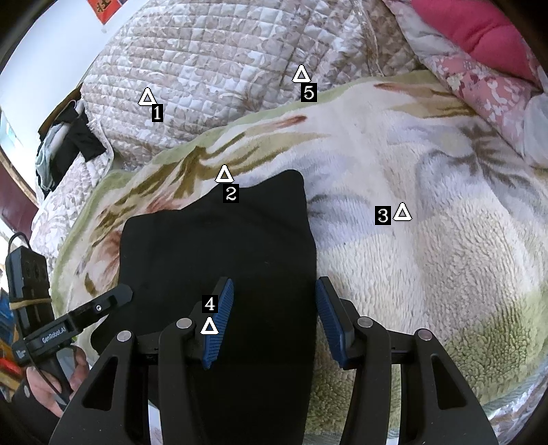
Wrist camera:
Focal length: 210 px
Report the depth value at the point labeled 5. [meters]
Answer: 0.342
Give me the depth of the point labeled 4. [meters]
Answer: 0.077
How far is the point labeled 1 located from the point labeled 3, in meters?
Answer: 0.604
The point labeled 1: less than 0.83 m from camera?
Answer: yep
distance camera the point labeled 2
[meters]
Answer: 0.282
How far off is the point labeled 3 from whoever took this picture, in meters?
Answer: 0.139
